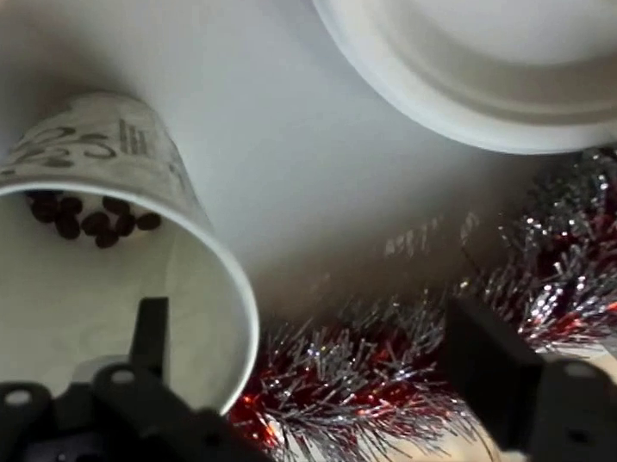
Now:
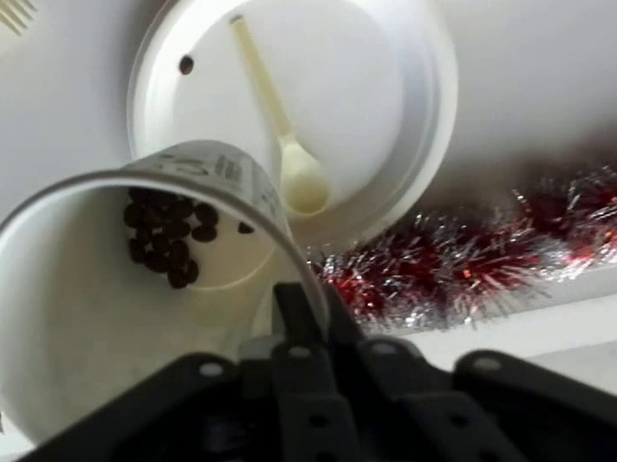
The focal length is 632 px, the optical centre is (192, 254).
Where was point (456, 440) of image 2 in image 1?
on the gripper
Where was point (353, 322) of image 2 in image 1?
on the gripper
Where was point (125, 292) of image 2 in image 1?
moved
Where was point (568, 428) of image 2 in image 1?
on the gripper
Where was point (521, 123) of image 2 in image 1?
out of view
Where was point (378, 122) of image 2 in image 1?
out of view
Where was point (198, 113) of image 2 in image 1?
out of view
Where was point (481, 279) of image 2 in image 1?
out of view
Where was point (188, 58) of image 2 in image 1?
out of view
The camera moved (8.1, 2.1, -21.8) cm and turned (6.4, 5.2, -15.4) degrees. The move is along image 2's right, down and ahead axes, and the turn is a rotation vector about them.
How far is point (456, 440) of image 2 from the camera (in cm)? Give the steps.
Same point in image 1: it moves with the camera, so can't triangulate
Estimated depth ≈ 9.3 cm
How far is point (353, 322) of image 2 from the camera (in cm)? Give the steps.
Same point in image 1: it moves with the camera, so can't triangulate
Estimated depth ≈ 14.4 cm
